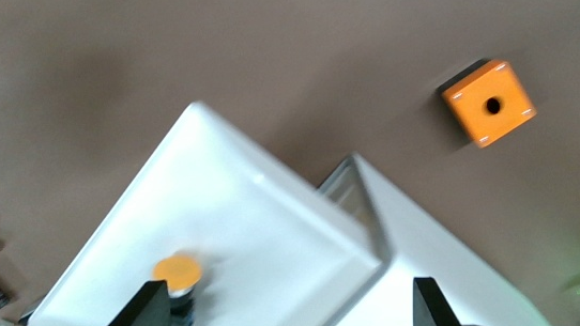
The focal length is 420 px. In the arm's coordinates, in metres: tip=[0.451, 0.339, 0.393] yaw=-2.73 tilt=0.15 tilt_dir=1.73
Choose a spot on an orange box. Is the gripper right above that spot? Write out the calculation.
Orange box: at (488, 99)
Where the gripper would land: (317, 103)
Error right in the picture ≈ 0.201 m
Error up in the picture ≈ 0.013 m
Picture right, in the arm's axes = (cos(yaw), sin(yaw)) = (cos(-2.73), sin(-2.73)) = (-0.916, -0.400)
Picture up, in the arm's axes = (-sin(yaw), cos(yaw)) = (0.400, -0.916)
Move = error right * picture right + error up * picture up = 0.201 * (-0.916, -0.400) + 0.013 * (0.400, -0.916) = (-0.179, -0.092) m
Target = tip + move = (0.451, 0.339) + (-0.179, -0.092) = (0.272, 0.247) m
Length of the move = sqrt((-0.179)^2 + (-0.092)^2) = 0.201 m
Lined up (within 0.02 m)? 0.201 >= 0.02, so no
